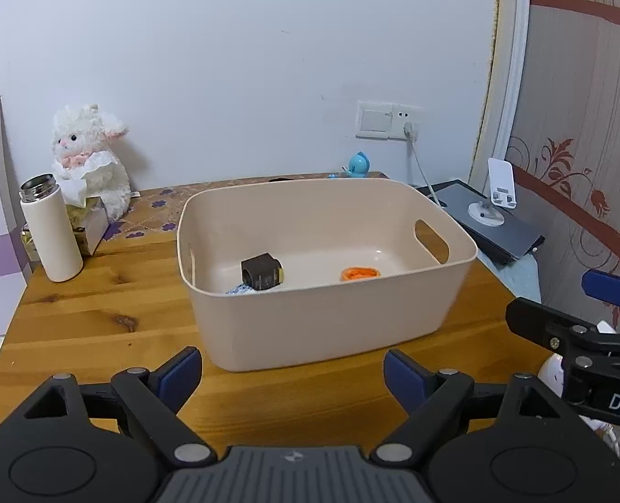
[request] Can you tell if the dark block at pixel (261, 272) is closer to the camera than the beige bin at pixel (325, 320)?
[reply] no
[request] How far does the camera sit from the blue figurine at pixel (358, 163)?
[reply] 73.7 cm
[request] Of the two, the plush lamb at pixel (91, 153) and the surface at (139, 107), which one is farther back?
[reply] the surface at (139, 107)
[request] Give me the range from the camera to the white thermos at pixel (51, 230).
[reply] 38.3 cm
[request] how much deeper in the frame is the tissue box at pixel (88, 220) than the surface at (231, 369)
[reply] 15.5 cm
